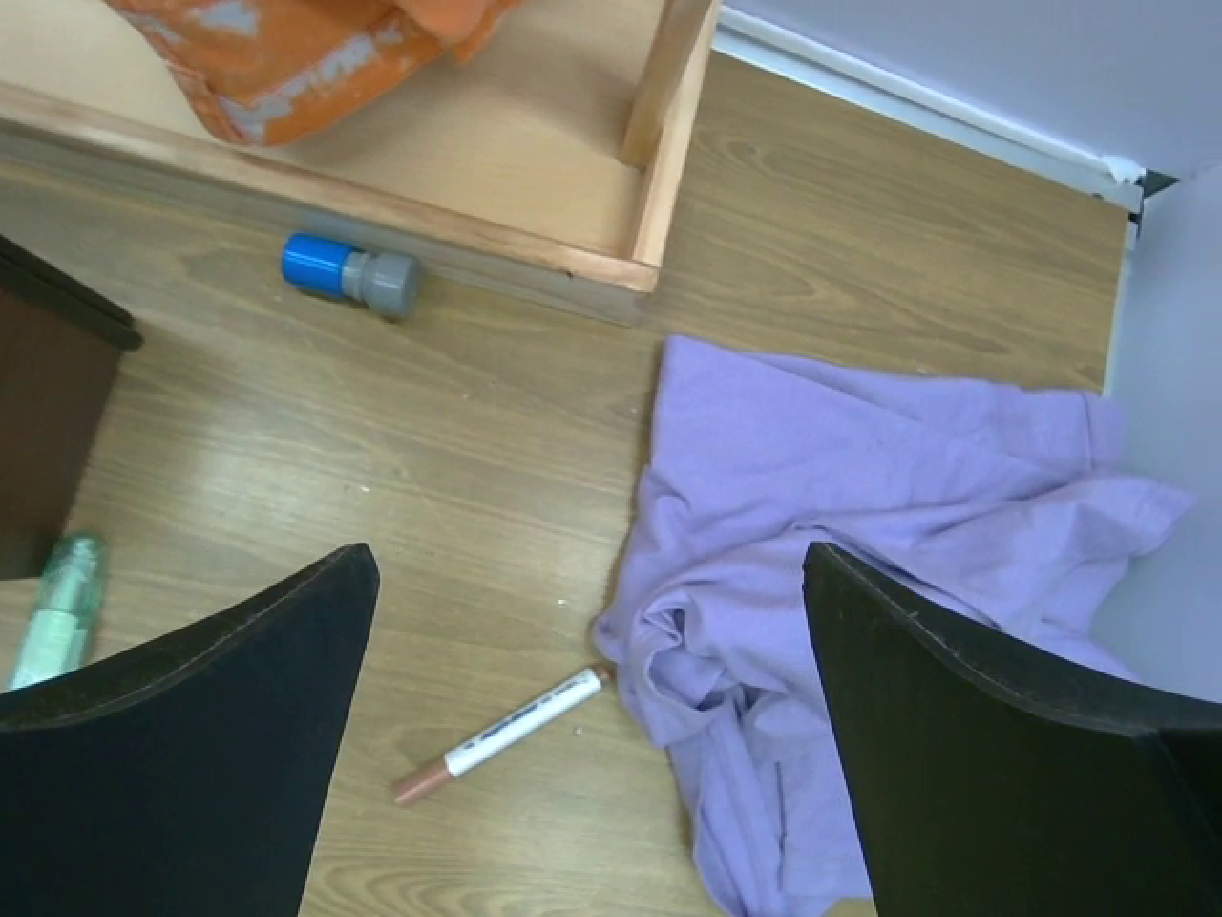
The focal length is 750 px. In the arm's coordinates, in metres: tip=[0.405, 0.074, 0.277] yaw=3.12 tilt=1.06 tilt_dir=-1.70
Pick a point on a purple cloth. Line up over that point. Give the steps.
Purple cloth: at (860, 516)
Going straight down, the gripper lands at: (518, 586)
Error right in the picture ≈ 0.188 m
Error up in the picture ≈ 0.036 m
Picture right, in the arm's axes = (cos(yaw), sin(yaw)) = (cos(3.12), sin(3.12)) = (-1.000, 0.022)
Picture up, in the arm's axes = (-sin(yaw), cos(yaw)) = (-0.022, -1.000)
Move = error right · picture right + error up · picture up = 0.188 · (-1.000, 0.022) + 0.036 · (-0.022, -1.000) = (-0.189, -0.032) m
Goal = tip + move = (0.405, 0.074) + (-0.189, -0.032) = (0.216, 0.042) m
Distance to move = √((-0.189)² + (-0.032)²) = 0.192 m
Lined up already (within 0.02 m)? 0.192 ≥ 0.02, so no
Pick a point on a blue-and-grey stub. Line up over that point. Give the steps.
Blue-and-grey stub: at (348, 274)
Going straight down, the gripper lands at: (518, 586)
Error right in the picture ≈ -0.090 m
Error up in the picture ≈ 0.159 m
Picture right, in the arm's axes = (cos(yaw), sin(yaw)) = (cos(3.12), sin(3.12)) = (-1.000, 0.022)
Picture up, in the arm's axes = (-sin(yaw), cos(yaw)) = (-0.022, -1.000)
Move = error right · picture right + error up · picture up = -0.090 · (-1.000, 0.022) + 0.159 · (-0.022, -1.000) = (0.087, -0.161) m
Goal = tip + move = (0.405, 0.074) + (0.087, -0.161) = (0.492, -0.087) m
Distance to move = √(0.087² + (-0.161)²) = 0.183 m
Lined up already (within 0.02 m)? 0.183 ≥ 0.02, so no
